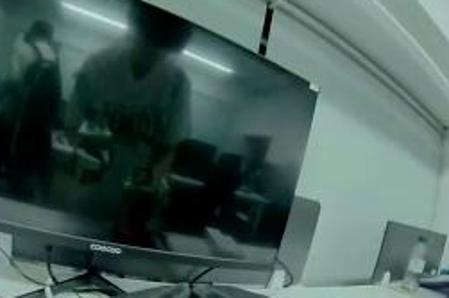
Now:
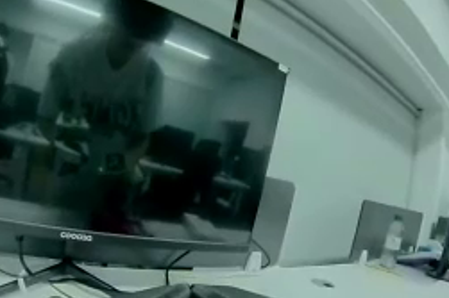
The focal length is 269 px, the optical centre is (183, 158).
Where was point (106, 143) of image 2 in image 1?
[131, 154]
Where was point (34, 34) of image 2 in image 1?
[62, 44]
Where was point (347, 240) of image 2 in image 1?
[371, 261]
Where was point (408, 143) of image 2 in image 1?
[434, 163]
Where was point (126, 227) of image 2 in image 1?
[149, 240]
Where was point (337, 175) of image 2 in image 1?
[361, 194]
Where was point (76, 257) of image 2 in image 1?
[101, 268]
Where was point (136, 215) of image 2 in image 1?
[160, 227]
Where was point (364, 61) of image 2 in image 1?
[390, 78]
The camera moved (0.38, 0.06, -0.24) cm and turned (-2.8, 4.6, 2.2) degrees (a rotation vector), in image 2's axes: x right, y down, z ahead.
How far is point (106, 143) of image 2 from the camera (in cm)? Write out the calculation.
Same point in image 1: (131, 154)
Lens distortion: small
Corrected for the turn = (131, 154) rotated by (2.8, -4.6, -2.2) degrees = (108, 143)
Shift in x = 108 - 106 = 2 px, too small to triangulate
Depth by eye ≈ 35.5 cm
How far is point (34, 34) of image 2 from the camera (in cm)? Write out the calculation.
Same point in image 1: (62, 44)
Lens distortion: too large to triangulate
Depth by eye ≈ 30.1 cm
